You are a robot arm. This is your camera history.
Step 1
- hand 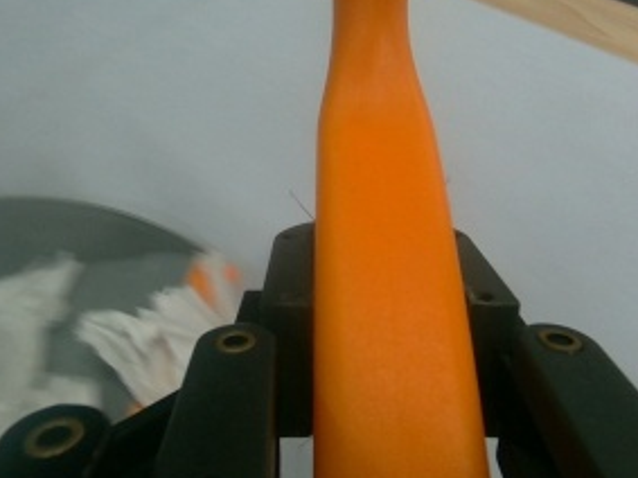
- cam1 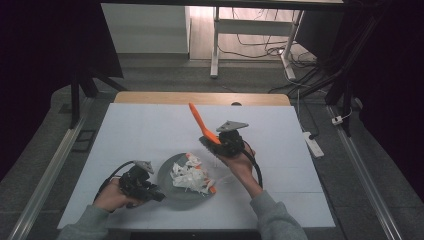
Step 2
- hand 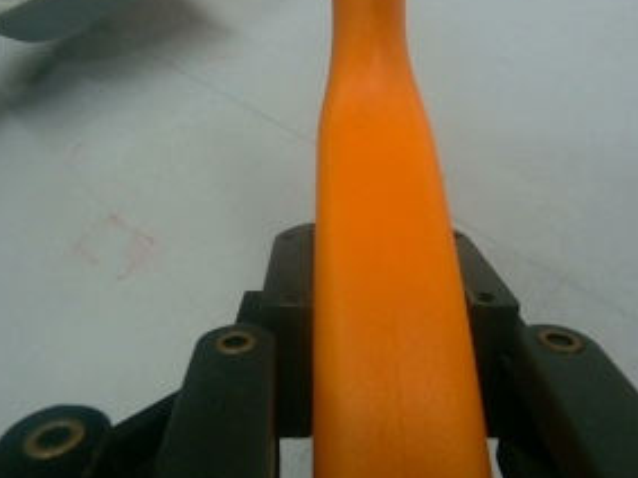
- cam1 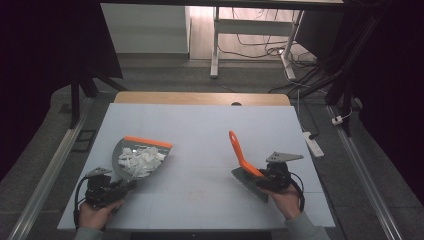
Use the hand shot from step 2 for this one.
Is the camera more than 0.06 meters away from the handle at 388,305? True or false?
true
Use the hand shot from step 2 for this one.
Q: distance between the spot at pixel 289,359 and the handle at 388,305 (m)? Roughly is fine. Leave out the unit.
0.02
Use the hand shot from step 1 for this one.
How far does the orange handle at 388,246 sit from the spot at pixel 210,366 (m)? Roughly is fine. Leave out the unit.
0.03
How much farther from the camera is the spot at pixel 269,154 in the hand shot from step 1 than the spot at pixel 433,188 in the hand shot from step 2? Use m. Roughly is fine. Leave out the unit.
0.16
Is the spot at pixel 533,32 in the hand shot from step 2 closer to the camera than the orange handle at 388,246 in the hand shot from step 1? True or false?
false
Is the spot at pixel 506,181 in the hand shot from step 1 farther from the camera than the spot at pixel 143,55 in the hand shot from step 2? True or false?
false
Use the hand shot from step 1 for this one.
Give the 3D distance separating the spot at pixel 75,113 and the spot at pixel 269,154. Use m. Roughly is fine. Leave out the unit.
0.12
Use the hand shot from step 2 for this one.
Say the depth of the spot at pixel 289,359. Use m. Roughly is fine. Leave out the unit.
0.08
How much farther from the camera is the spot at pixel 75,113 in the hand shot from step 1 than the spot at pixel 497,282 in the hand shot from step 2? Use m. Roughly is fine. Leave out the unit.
0.19
